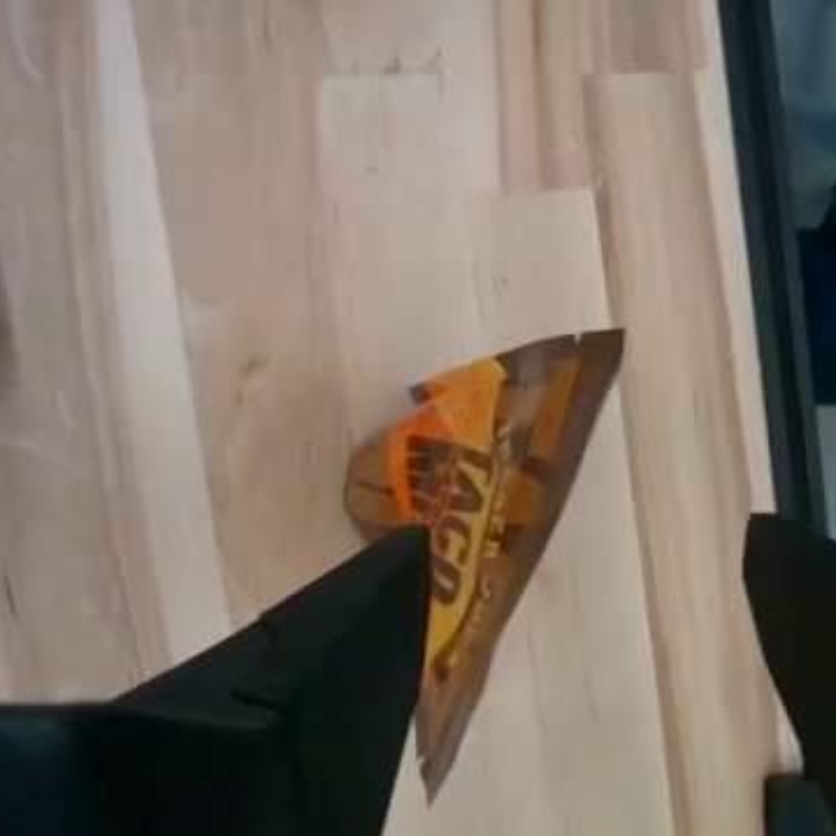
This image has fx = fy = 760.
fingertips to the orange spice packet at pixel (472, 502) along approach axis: 45mm
